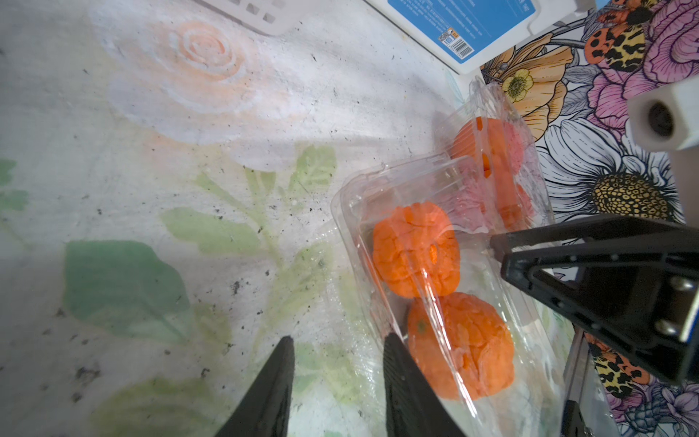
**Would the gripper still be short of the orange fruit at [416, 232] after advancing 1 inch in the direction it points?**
yep

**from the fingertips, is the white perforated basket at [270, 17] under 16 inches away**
yep

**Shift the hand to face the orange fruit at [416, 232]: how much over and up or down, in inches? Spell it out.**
two inches right, then zero inches up

